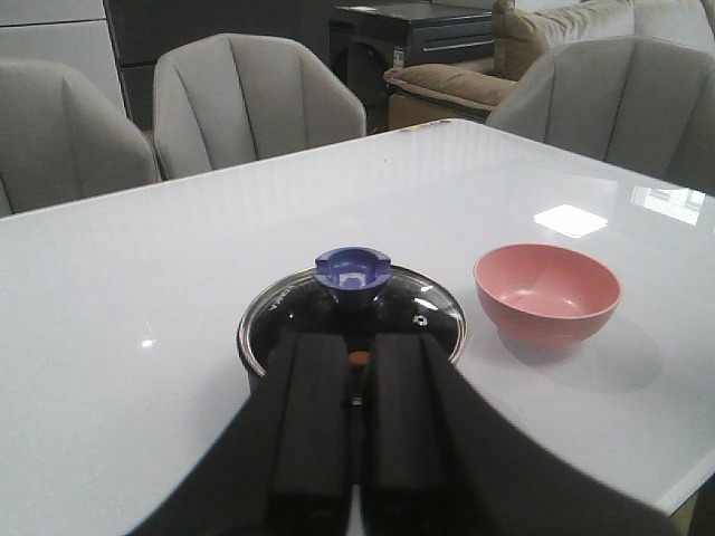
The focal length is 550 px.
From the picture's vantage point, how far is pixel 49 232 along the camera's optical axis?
74.7 centimetres

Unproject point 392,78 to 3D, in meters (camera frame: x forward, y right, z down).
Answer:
(2.000, 0.125, -0.599)

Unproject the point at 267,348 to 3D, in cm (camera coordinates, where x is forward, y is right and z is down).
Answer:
(38.9, -6.4, 7.5)

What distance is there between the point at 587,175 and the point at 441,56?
136.4 centimetres

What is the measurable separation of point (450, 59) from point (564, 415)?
1.914 m

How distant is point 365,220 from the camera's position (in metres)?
0.769

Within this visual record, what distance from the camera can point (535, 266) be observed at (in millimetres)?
600

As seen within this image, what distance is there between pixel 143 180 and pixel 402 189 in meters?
0.515

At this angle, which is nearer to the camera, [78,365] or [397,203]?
[78,365]

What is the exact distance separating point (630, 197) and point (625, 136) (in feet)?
1.013

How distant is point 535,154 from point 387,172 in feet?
0.936

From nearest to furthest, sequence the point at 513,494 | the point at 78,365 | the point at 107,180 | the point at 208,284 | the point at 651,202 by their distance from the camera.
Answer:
the point at 513,494, the point at 78,365, the point at 208,284, the point at 651,202, the point at 107,180

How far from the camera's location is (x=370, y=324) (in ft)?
1.301

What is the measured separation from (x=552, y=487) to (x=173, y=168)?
3.591ft

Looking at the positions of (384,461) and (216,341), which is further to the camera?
(216,341)

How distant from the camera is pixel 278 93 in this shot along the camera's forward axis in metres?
1.256

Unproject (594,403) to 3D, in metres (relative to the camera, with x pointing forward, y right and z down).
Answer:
(0.464, 0.199, 0.135)

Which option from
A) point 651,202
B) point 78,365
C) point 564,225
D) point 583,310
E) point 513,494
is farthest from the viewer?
point 651,202

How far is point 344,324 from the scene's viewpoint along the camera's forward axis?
15.56 inches

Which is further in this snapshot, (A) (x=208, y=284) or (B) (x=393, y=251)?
(B) (x=393, y=251)

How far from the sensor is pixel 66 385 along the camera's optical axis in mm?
489

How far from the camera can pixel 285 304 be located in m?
0.439

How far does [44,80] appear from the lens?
40.02 inches
